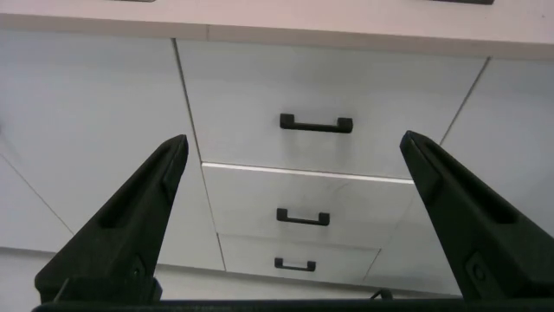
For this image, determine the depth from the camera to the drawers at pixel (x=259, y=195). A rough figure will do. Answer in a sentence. In camera coordinates, the drawers at pixel (x=259, y=195) has a depth of 0.53 meters.
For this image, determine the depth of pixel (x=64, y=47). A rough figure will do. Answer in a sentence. In camera coordinates, pixel (x=64, y=47) has a depth of 0.37 meters.
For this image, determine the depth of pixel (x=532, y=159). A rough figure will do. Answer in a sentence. In camera coordinates, pixel (x=532, y=159) has a depth of 0.42 meters.
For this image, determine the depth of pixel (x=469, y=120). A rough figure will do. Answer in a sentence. In camera coordinates, pixel (x=469, y=120) has a depth of 0.39 meters.
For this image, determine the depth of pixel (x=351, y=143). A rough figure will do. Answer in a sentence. In camera coordinates, pixel (x=351, y=143) has a depth of 0.44 meters.
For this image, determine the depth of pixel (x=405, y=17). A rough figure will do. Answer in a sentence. In camera coordinates, pixel (x=405, y=17) has a depth of 0.35 meters.
